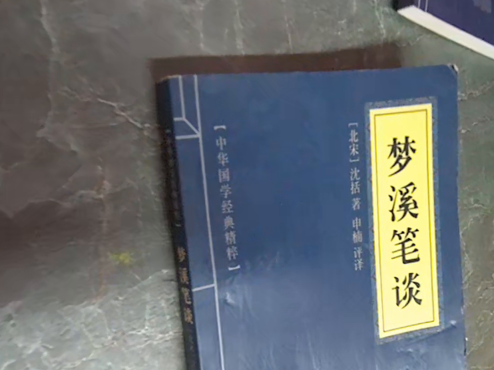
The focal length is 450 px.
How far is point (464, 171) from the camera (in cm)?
24.1
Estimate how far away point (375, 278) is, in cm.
19.7
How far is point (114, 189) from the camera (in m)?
0.15
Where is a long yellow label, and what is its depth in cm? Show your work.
Position in the image: (401, 135)
Edges: (399, 106), (407, 332)
Span in pixels = sqrt((407 - 399)**2 + (332 - 106)**2) = 226 px
Real span ~ 9.4 cm
Distance = focal length * real span / span in pixels = 450 * 9.4 / 226 = 18.7 cm
